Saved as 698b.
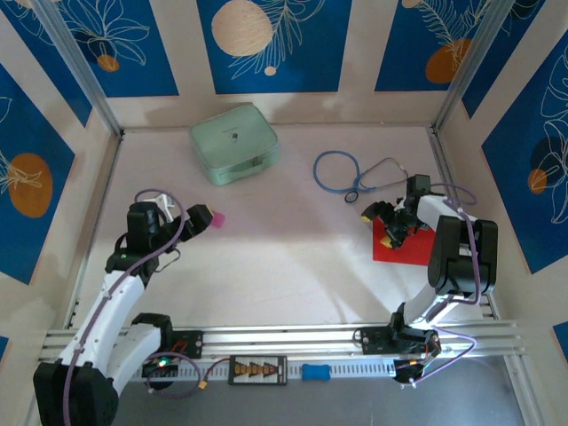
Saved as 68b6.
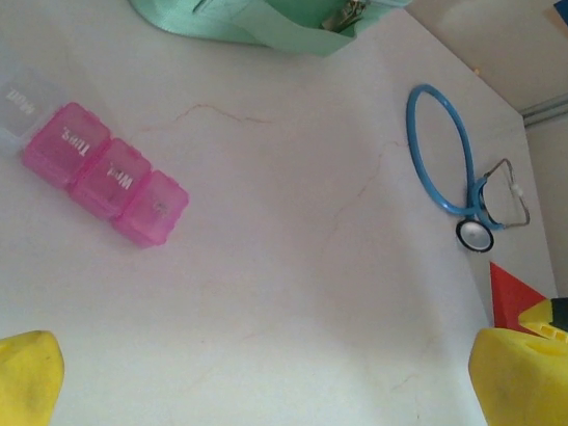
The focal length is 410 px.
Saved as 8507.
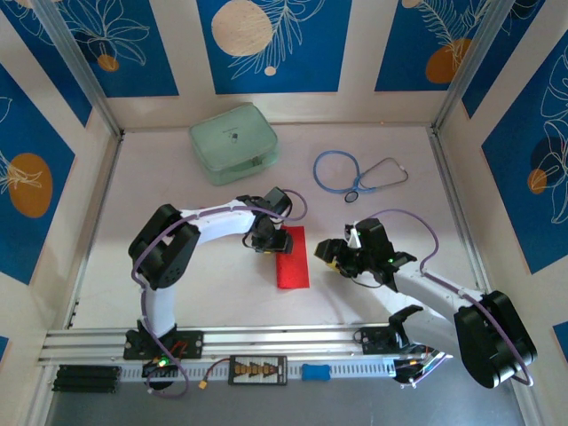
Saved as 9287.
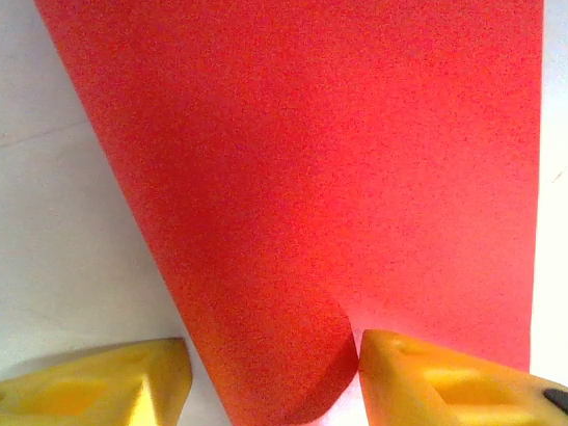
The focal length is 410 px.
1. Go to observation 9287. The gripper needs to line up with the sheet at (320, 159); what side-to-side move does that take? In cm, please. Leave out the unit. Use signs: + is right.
1.1
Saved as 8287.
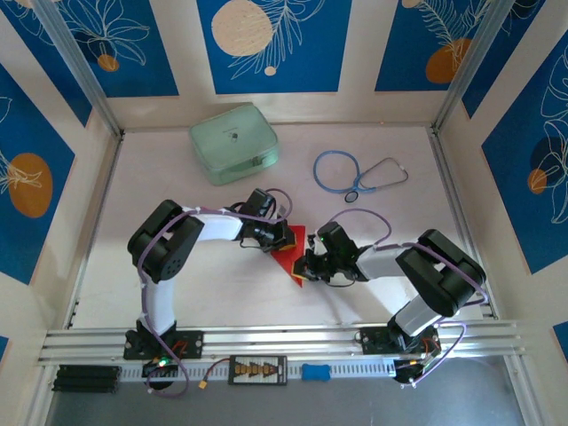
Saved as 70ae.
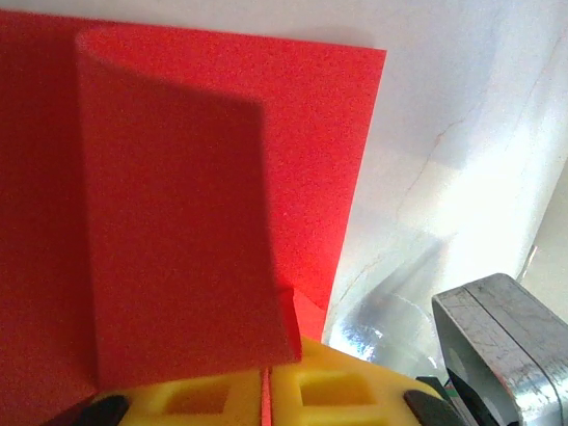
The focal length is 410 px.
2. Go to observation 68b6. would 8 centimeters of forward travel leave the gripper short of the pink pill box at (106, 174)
yep
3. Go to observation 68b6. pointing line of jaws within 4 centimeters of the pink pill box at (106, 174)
nope
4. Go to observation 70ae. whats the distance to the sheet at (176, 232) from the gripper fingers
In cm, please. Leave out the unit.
4.4
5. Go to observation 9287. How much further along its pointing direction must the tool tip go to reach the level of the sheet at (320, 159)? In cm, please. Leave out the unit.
0.7
